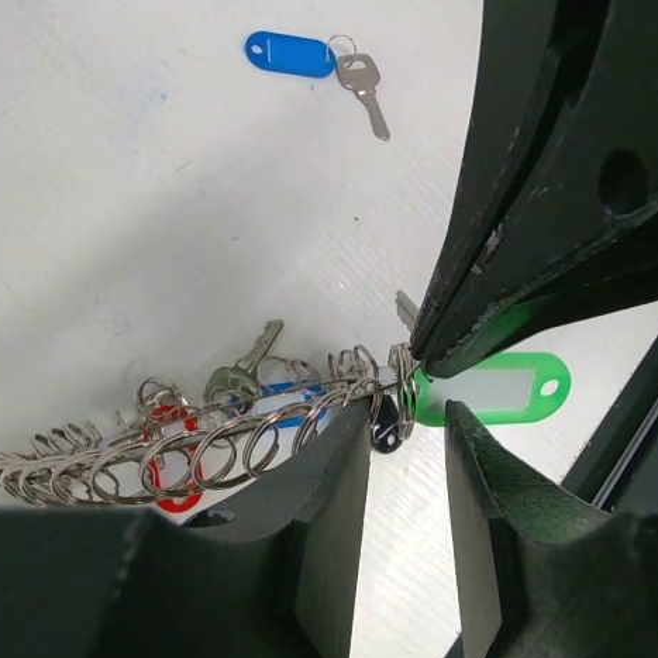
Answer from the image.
Operator: Gripper needs clearance from the silver key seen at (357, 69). Right or left?
Robot: Right.
Operator: Does a forward translation of 500 mm leave the gripper's fingertips short of the point level with the blue tag seen at (278, 52)?
Robot: No.
Operator: If someone dragged the green tag seen at (513, 388) to the silver key, would that drag bring the object closer to the camera or farther from it?
Robot: Farther.
Operator: Relative to the silver key, is the green tag seen at (513, 388) on the left or the right in the image?
Robot: Right.
Operator: Is the blue tag seen at (278, 52) sitting left or right of the green tag seen at (513, 388) in the photo?
Robot: Left.
Operator: Moving the silver key toward the green tag seen at (513, 388): up or down, as seen in the picture?
Robot: Down.
